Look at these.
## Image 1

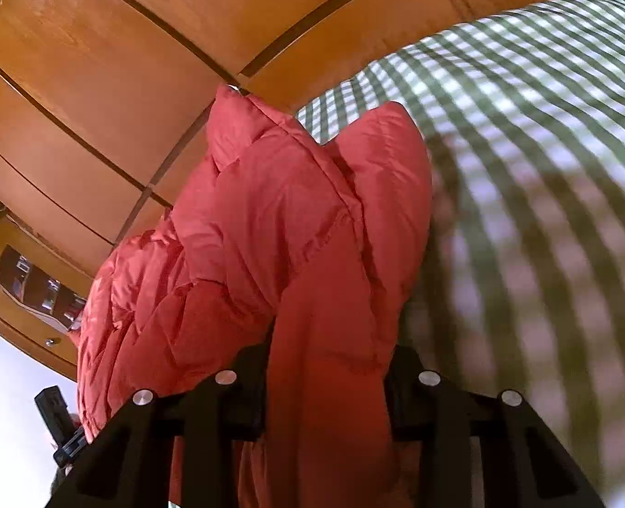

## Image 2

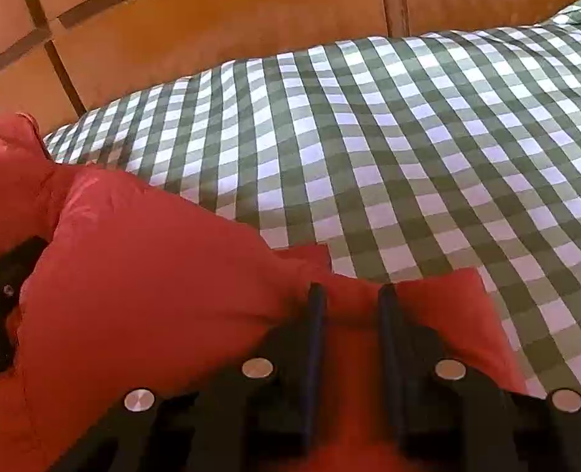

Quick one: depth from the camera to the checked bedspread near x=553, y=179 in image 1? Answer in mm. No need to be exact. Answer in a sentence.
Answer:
I'd estimate 110mm.
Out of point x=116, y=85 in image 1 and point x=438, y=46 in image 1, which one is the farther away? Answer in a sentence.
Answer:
Point x=116, y=85 in image 1 is further away.
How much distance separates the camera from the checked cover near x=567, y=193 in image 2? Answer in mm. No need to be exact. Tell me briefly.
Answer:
About 186mm from the camera.
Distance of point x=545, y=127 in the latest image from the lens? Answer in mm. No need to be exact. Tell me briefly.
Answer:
224mm.
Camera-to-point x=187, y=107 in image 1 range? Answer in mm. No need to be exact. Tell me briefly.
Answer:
459mm, roughly.
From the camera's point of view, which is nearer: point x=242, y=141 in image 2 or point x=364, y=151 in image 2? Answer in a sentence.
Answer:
It looks like point x=364, y=151 in image 2 is nearer.
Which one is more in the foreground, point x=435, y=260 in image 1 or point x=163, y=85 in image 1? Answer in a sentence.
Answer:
Pretty sure it's point x=435, y=260 in image 1.
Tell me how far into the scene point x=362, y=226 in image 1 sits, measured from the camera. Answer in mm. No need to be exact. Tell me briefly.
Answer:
122mm from the camera.
